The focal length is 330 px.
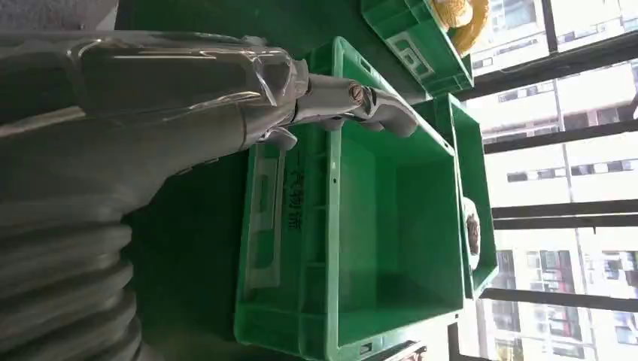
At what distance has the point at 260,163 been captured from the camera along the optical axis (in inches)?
12.71

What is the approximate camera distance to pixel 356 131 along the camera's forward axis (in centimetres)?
47.3
